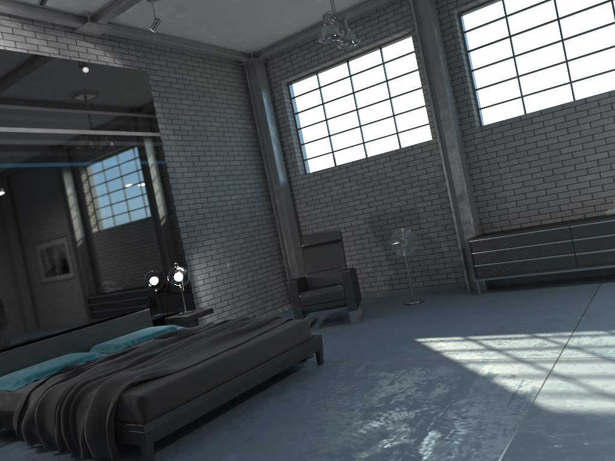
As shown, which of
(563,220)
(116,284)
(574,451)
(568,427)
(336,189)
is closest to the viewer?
(574,451)

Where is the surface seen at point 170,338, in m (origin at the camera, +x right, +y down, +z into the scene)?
(-1.21, 0.95, 4.72)

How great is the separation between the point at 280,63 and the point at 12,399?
19.6 feet

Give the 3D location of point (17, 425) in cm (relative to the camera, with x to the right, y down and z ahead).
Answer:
(-214, 145, 394)

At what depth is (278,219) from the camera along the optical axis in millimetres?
8322

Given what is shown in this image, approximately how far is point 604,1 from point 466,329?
4036 mm

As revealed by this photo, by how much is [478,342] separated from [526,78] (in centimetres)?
369

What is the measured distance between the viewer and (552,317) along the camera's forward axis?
15.4 feet

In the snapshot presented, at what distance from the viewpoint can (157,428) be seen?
10.5 ft

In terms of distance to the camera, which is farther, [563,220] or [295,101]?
[295,101]

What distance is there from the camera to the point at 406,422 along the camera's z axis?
3.05 meters

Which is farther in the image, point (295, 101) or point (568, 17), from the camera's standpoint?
point (295, 101)

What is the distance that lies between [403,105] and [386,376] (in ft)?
14.8

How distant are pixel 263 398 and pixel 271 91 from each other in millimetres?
5600

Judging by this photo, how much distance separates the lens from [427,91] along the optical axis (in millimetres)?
6675

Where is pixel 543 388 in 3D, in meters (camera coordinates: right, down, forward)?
(1.40, 0.93, 3.15)

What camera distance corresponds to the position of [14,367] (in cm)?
469

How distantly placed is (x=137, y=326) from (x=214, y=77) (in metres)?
3.91

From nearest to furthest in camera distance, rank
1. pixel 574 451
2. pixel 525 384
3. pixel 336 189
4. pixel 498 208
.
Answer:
pixel 574 451 → pixel 525 384 → pixel 498 208 → pixel 336 189

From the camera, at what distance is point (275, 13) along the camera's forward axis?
22.7 feet

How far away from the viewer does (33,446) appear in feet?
13.1

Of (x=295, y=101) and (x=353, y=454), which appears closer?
(x=353, y=454)

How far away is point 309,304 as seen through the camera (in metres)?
6.23
